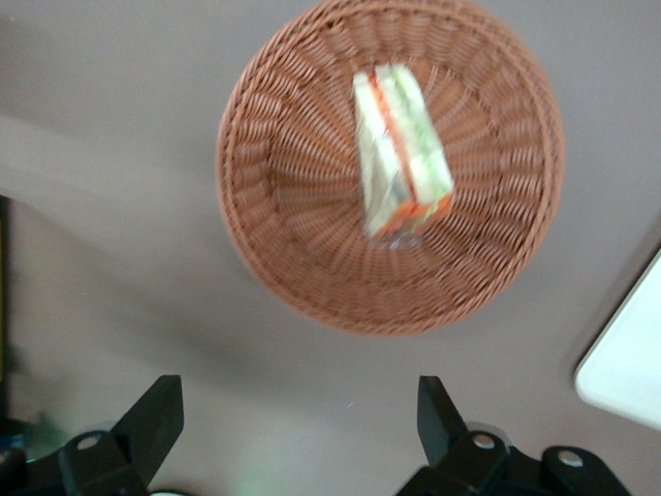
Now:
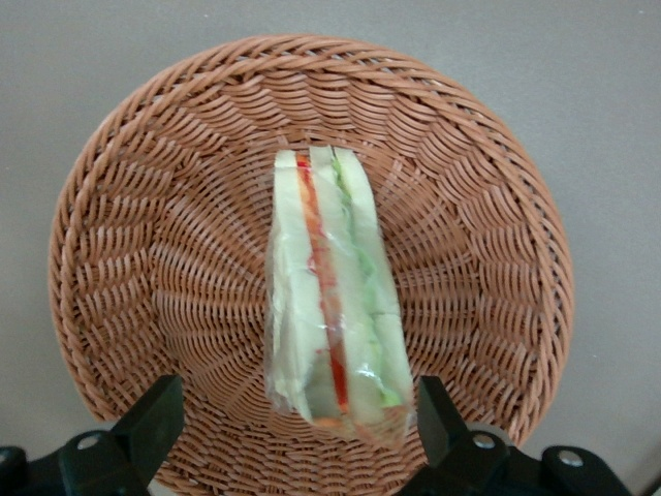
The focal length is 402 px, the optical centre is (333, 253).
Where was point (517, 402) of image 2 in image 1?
[533, 216]
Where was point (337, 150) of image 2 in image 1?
[393, 65]
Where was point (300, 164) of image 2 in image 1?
[370, 79]
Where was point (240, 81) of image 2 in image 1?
[330, 26]
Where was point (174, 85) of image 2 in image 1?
[290, 35]
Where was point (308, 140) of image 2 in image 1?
[372, 62]
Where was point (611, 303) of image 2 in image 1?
[596, 146]
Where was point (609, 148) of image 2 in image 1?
[582, 32]
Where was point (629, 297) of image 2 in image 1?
[607, 139]
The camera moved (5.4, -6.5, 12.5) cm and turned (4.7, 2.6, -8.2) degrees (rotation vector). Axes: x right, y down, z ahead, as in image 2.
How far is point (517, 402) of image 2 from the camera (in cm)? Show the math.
Same point in image 1: (533, 216)
Lens distortion: small
With the camera's turn undone = (533, 216) rotated by (-4.7, -2.6, 8.2) degrees = (511, 276)
Disparity in y = 276 - 402 = -126 px
Pixels from centre = 276 - 253 = 23 px
Depth = (focal length * move down - pixels from centre * move ahead) / disparity = (402 * (-6.5) - 23 * 12.5) / (-126) = (-2613 - 287.5) / (-126) = -2900.5 / (-126) = 23.0 cm
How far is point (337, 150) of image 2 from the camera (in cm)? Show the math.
Same point in image 1: (393, 65)
Lens distortion: small
With the camera's turn undone = (393, 65) rotated by (-4.7, -2.6, 8.2) degrees = (396, 113)
Disparity in x = 396 - 337 = 59 px
Pixels from centre = 396 - 333 = 63 px
Depth = (focal length * move right - pixels from centre * move ahead) / disparity = (402 * 5.4 - 63 * 12.5) / 59 = (2170.8 - 787.5) / 59 = 1383.3 / 59 = 23.4 cm
